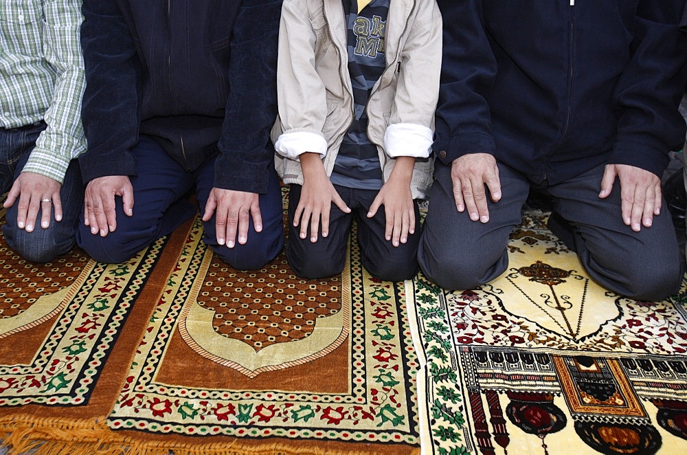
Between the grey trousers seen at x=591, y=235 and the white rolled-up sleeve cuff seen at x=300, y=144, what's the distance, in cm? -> 65.4 cm
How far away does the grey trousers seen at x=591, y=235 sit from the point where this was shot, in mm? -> 1654 mm
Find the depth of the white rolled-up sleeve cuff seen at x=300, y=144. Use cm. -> 157.2 cm
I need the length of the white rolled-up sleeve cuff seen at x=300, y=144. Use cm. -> 10.7 cm
